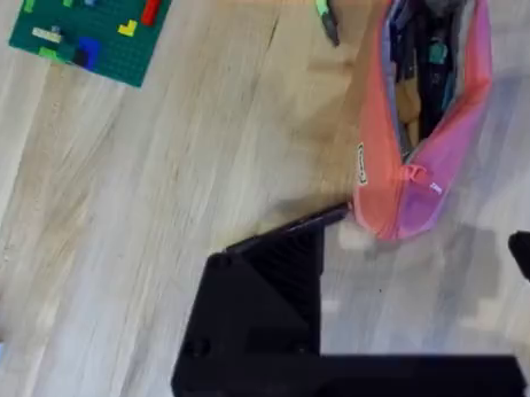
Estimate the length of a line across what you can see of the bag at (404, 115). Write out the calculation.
Real size ≈ 9.4 cm
Opposite edges: (362, 111), (477, 124)
Apparent size = √((477 − 362)² + (124 − 111)²) = 116 px
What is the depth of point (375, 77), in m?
0.33
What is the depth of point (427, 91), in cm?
38.2
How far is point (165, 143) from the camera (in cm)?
43.5
